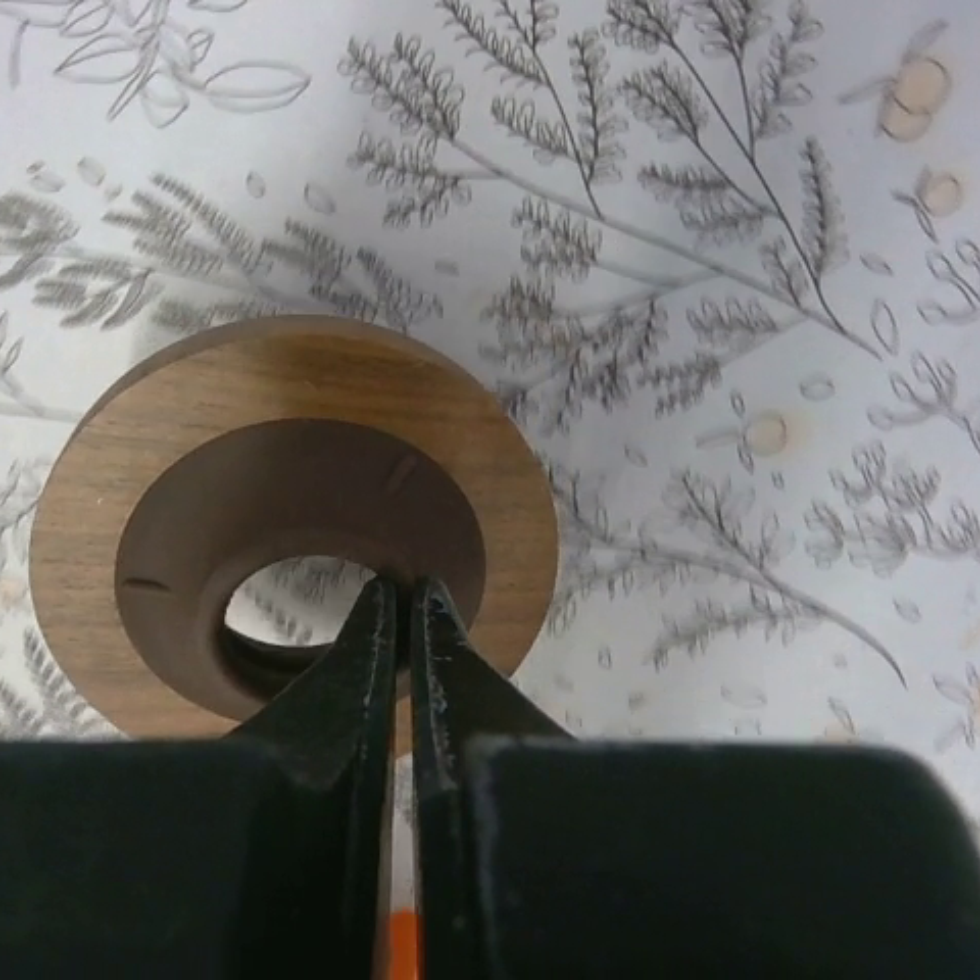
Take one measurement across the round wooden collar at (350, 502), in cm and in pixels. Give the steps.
Actual span ≈ 9.3 cm
Edges: (32, 570), (537, 463)
Apparent span = √((537 - 32)² + (570 - 463)²) = 516 px
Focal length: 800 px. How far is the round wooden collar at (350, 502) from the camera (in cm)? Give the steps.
Distance = focal length × actual span / apparent span = 800 × 9.3 / 516 = 14.4 cm
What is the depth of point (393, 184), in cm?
16.0
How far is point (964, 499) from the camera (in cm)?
17.6
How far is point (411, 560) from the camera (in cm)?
14.8
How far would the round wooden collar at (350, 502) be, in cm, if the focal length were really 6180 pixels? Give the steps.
Distance = focal length × actual span / apparent span = 6180 × 9.3 / 516 = 111.4 cm
